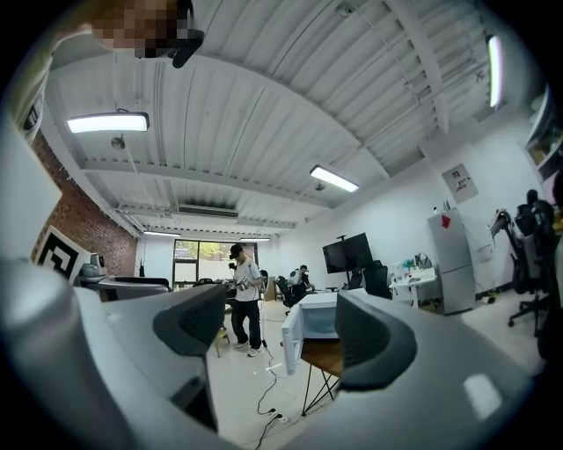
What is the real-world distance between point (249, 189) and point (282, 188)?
0.846 m

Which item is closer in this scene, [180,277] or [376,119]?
[376,119]

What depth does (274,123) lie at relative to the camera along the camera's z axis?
1.756 m

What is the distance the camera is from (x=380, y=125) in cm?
171.2

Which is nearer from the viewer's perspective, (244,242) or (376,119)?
(376,119)

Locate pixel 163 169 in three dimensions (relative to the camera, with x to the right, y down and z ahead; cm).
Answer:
(-233.4, -96.9, 200.3)

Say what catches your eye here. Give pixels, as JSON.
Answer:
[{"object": "microwave", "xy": [321, 316]}]

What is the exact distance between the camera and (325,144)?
215.6cm

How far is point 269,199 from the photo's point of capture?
11.555ft

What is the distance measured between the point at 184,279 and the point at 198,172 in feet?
13.226

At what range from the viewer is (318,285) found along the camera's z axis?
396.4 centimetres

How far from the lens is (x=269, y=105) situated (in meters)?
1.484

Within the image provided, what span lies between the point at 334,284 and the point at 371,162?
340.0cm

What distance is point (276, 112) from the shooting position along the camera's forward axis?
1.599 m

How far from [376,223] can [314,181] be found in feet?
6.440

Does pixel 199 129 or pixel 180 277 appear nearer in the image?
pixel 199 129

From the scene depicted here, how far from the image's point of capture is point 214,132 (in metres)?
1.726

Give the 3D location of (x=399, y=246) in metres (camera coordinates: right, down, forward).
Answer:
(2.760, 0.664, 2.426)
